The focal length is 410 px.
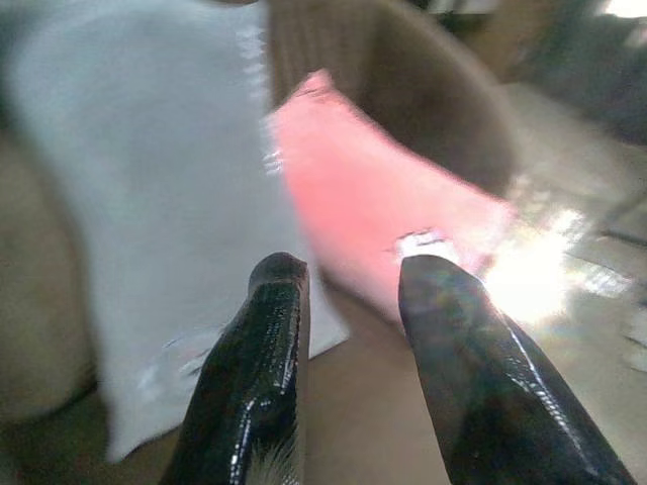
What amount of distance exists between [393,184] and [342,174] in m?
0.07

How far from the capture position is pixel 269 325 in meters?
0.07

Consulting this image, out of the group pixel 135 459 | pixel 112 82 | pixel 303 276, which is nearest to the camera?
pixel 303 276

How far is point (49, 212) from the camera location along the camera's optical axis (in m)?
0.36

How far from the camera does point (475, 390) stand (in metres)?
0.07

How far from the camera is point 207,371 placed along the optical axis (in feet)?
0.20

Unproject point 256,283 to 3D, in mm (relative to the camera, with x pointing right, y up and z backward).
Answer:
(-13, -9, -81)

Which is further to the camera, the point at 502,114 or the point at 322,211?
the point at 502,114

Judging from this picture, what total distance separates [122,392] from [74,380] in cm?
5.9

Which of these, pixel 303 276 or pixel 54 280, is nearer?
pixel 303 276

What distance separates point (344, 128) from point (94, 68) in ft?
1.16

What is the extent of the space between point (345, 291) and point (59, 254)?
35.1 cm

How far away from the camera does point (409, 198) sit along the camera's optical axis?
561mm

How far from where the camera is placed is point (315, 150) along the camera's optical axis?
1.921 ft

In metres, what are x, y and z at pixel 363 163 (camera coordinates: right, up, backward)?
(0.059, 0.109, -0.577)

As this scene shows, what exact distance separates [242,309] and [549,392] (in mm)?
51

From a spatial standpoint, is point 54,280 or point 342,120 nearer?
point 54,280

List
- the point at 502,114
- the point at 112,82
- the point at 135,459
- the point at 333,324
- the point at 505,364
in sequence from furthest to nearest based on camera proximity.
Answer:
the point at 502,114, the point at 333,324, the point at 135,459, the point at 112,82, the point at 505,364

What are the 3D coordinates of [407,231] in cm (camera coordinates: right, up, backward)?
(11.4, 1.1, -54.0)

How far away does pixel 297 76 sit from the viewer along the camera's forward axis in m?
0.66

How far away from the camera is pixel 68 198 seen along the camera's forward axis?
36.4 cm

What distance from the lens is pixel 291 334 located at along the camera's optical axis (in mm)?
68

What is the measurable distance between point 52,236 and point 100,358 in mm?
141
